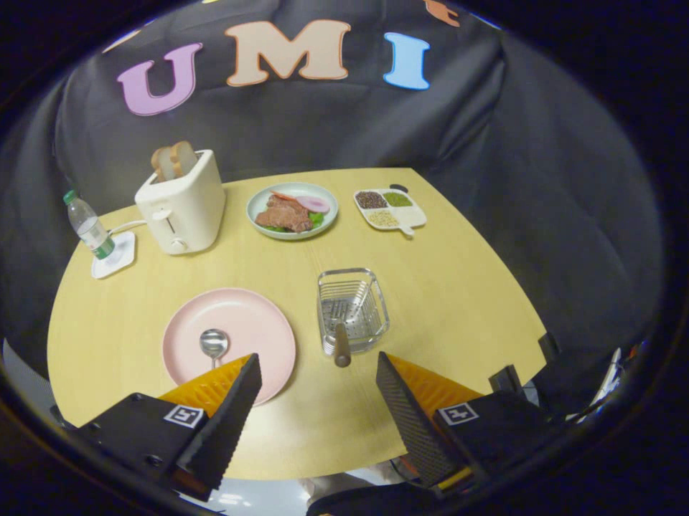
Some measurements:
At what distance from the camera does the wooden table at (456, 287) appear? The z-distance from the camera to the wooden table at (456, 287) is 428mm.
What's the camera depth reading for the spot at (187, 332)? The spot at (187, 332) is at a depth of 278mm.
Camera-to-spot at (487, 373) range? The spot at (487, 373) appears at a camera distance of 297mm.
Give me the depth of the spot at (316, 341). The z-distance from the camera to the spot at (316, 341) is 320mm.
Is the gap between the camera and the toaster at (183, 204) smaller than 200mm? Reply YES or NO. NO
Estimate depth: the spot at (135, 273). The spot at (135, 273) is at a depth of 334mm.
